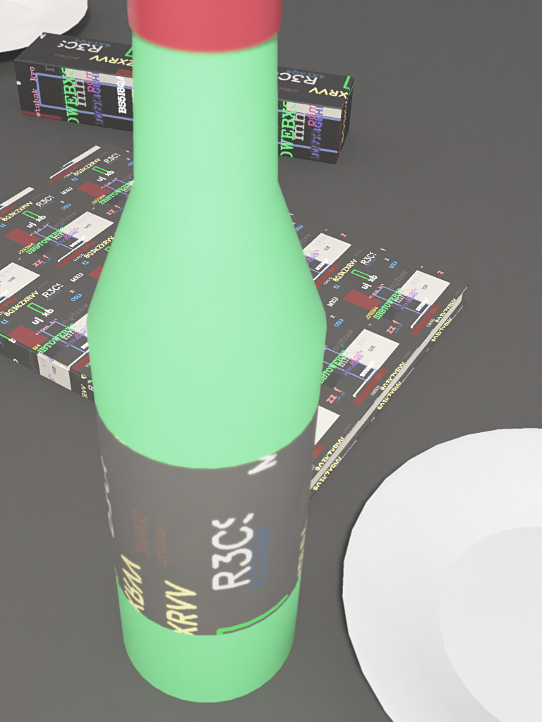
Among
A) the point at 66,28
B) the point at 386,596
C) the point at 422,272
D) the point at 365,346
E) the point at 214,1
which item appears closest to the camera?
the point at 214,1

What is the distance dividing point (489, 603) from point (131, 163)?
12.51 inches

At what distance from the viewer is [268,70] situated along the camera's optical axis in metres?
0.186

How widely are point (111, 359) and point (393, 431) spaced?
8.04 inches

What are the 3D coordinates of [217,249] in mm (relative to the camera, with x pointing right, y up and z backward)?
(-12, 24, -202)

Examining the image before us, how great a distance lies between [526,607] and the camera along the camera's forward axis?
0.335 metres

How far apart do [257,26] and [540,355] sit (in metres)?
0.301

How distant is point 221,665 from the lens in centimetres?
29.3

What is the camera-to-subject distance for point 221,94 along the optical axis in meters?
0.182

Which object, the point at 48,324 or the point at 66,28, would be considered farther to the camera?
the point at 66,28

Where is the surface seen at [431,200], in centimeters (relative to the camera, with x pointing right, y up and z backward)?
(9.1, 9.1, -53.8)

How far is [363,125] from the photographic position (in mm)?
600

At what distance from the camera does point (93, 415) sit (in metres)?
0.402

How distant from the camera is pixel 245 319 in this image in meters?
0.210

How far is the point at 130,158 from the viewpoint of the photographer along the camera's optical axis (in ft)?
1.751

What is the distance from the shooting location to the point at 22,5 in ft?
2.320

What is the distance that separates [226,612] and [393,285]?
22.4 cm

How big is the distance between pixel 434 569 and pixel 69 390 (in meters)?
0.174

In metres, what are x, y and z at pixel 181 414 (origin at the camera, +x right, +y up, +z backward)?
(-0.021, -0.012, -0.219)

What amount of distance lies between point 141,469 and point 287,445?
1.46 inches

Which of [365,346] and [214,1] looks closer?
[214,1]

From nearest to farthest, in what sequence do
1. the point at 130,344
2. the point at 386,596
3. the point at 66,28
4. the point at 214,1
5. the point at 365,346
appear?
the point at 214,1 < the point at 130,344 < the point at 386,596 < the point at 365,346 < the point at 66,28
